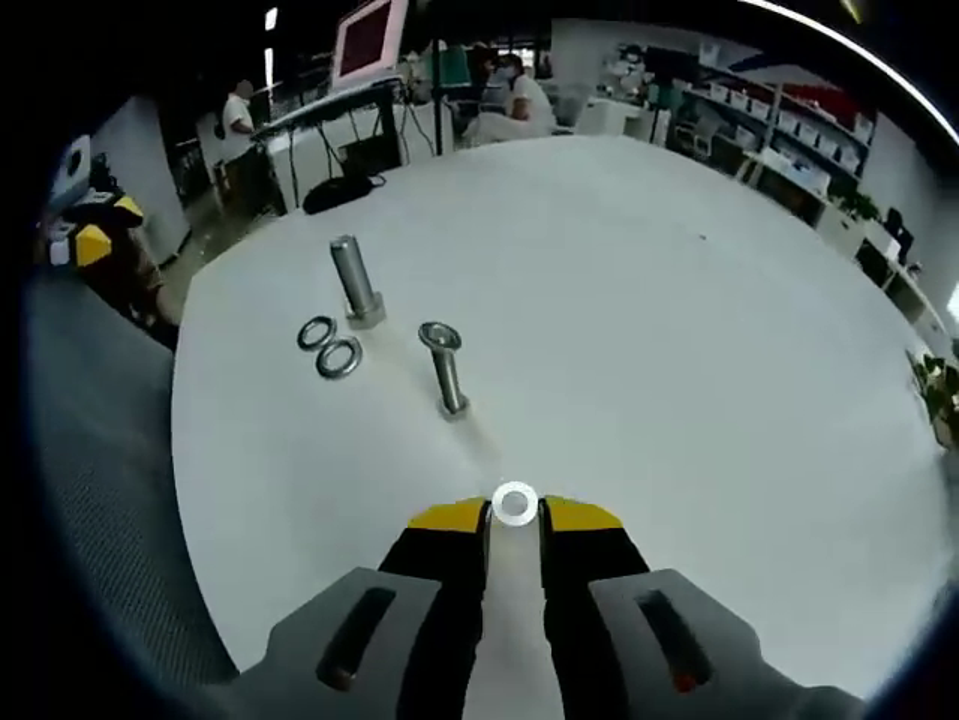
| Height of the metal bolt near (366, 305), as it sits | 7.0 cm |
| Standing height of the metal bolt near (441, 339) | 6.2 cm |
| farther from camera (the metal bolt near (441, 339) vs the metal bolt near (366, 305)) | the metal bolt near (366, 305) |
